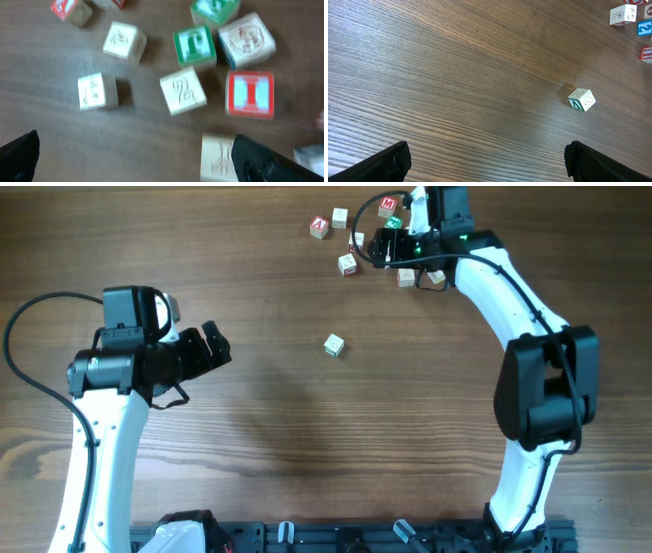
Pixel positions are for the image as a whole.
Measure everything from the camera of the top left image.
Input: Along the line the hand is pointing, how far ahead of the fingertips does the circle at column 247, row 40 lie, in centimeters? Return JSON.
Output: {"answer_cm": 7.7}
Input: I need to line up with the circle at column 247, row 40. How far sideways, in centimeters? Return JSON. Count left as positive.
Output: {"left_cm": -8.5}
